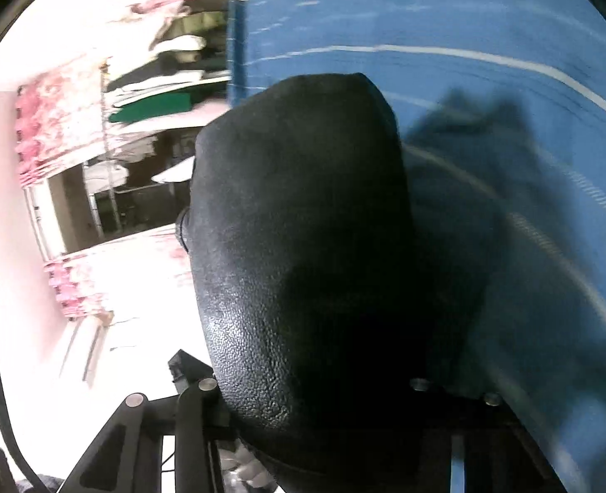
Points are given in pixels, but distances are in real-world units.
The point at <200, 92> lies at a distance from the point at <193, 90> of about 2.1 in.
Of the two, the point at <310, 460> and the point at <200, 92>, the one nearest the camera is the point at <310, 460>.
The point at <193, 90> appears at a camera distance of 49.3 in.
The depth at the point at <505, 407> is 2.1 in.
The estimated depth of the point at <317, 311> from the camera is 2.4 in.
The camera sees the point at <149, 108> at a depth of 48.7 in.
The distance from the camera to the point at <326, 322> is 2.4 in.
